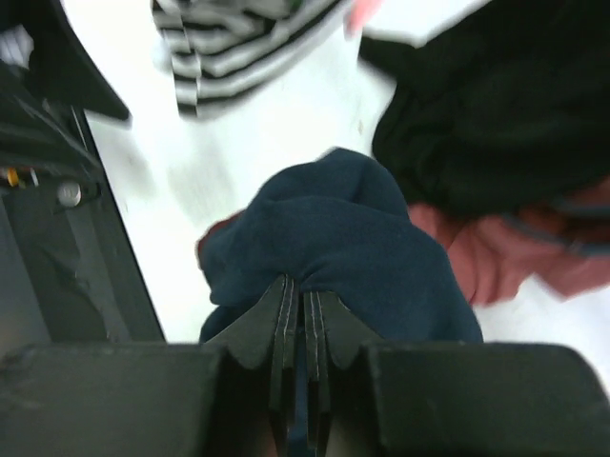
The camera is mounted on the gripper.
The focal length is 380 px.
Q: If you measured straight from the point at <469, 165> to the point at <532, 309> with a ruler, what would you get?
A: 247mm
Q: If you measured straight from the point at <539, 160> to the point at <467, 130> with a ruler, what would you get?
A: 112mm
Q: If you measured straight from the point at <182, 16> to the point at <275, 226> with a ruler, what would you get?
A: 455mm
